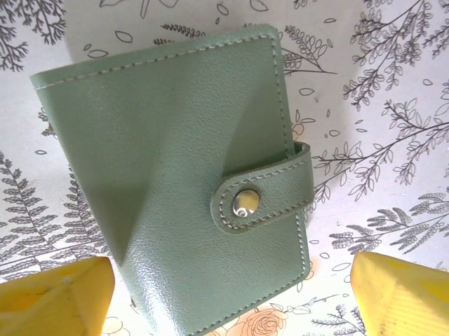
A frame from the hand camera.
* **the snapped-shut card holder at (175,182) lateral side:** Left
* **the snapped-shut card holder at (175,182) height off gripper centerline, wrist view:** Up: 3.0 cm
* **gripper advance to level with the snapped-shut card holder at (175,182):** 0.6 cm
